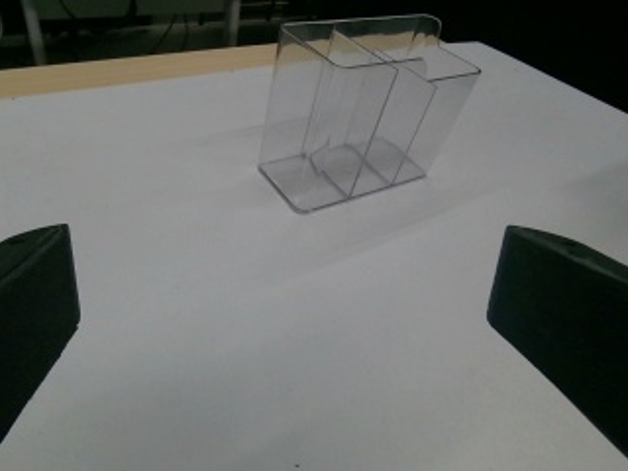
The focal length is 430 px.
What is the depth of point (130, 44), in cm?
188.2
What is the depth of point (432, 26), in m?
0.30
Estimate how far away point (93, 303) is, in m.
0.22
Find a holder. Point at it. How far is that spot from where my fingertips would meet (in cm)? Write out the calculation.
Where the fingertips would meet: at (293, 243), depth ≈ 11.2 cm
Holder: at (360, 108), depth ≈ 24.3 cm
Ahead = object depth - fingertip depth = 24.3 - 11.2 = 13.1 cm
Right of the fingertips ≈ 5.0 cm
Down from the fingertips ≈ -7.4 cm
Straight-line distance = √(ahead² + right² + down²) = √(13.1² + 5.0² + (-7.4)²) = 15.9 cm
